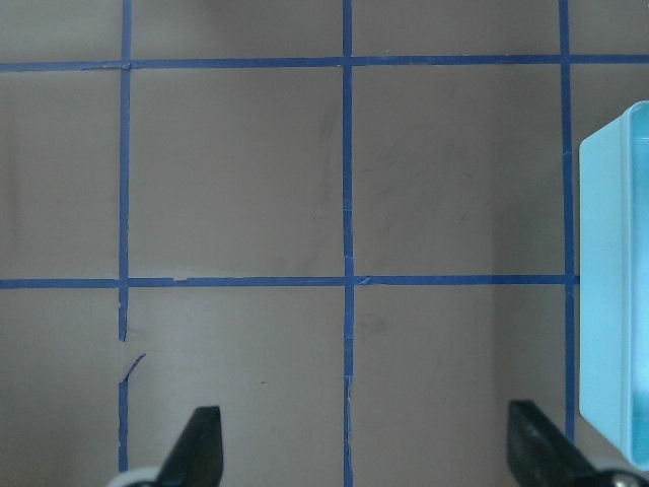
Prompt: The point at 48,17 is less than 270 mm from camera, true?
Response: no

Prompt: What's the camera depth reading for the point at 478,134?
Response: 512 mm

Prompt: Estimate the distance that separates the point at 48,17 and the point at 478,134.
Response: 493 mm

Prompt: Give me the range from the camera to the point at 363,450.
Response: 511 mm

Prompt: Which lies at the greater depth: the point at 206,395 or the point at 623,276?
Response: the point at 206,395

